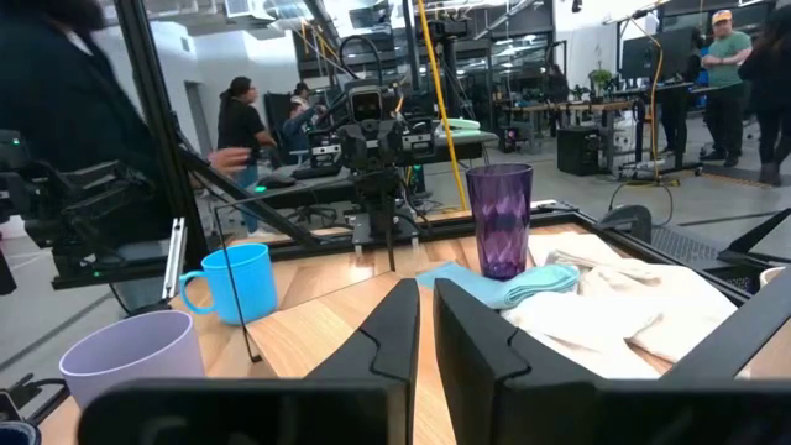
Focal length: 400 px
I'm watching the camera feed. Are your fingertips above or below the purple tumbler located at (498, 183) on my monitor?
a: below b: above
a
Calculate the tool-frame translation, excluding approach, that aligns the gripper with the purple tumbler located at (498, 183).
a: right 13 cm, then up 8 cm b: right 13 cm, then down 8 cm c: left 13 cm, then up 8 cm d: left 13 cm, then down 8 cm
b
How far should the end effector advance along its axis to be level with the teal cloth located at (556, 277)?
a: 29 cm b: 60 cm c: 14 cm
a
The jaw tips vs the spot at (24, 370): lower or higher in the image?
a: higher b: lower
a
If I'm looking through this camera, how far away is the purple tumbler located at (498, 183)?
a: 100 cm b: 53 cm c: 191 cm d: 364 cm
b
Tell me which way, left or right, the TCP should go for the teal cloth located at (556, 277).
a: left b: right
b
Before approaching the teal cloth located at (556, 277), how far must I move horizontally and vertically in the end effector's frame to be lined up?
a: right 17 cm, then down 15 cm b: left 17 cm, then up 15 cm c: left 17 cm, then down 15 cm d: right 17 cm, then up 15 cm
a
